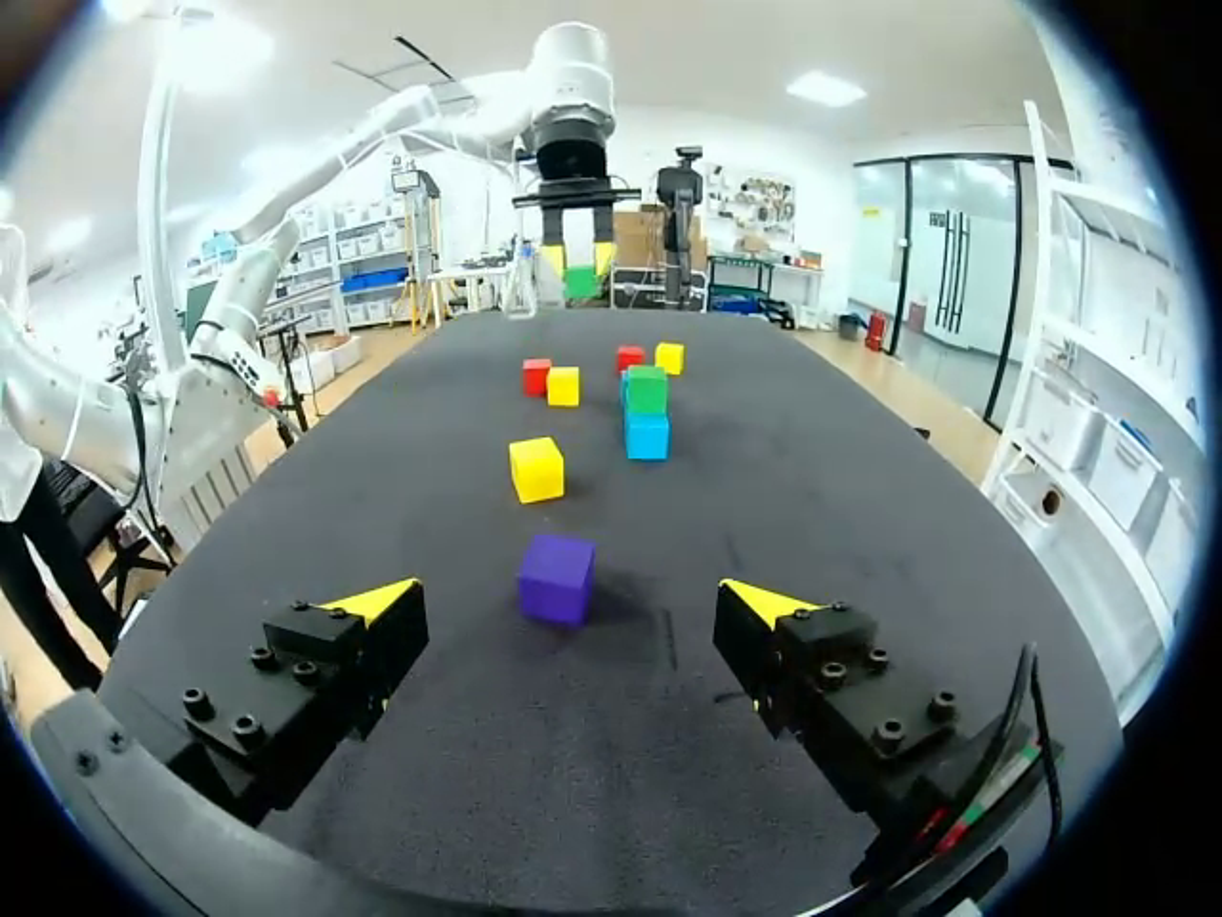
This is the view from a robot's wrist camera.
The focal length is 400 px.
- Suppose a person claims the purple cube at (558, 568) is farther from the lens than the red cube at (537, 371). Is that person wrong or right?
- wrong
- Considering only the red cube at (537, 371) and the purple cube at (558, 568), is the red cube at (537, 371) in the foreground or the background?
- the background
